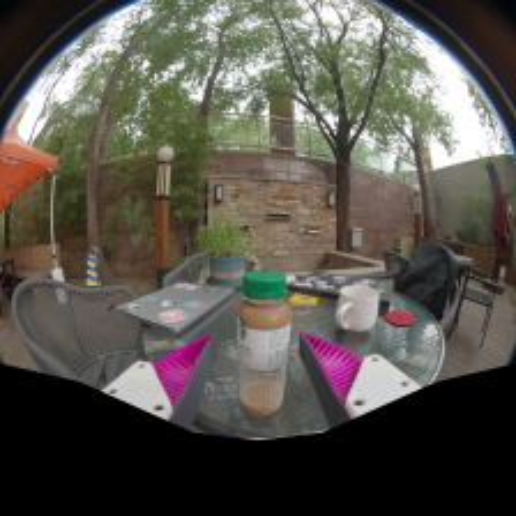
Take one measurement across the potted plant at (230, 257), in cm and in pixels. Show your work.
Actual size ≈ 27.9 cm
Edges: (217, 213), (239, 286)
Size in the image = √((239 − 217)² + (286 − 213)²) = 76 px
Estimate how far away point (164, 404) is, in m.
0.087
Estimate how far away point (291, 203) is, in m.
3.790
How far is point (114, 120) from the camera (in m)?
2.108
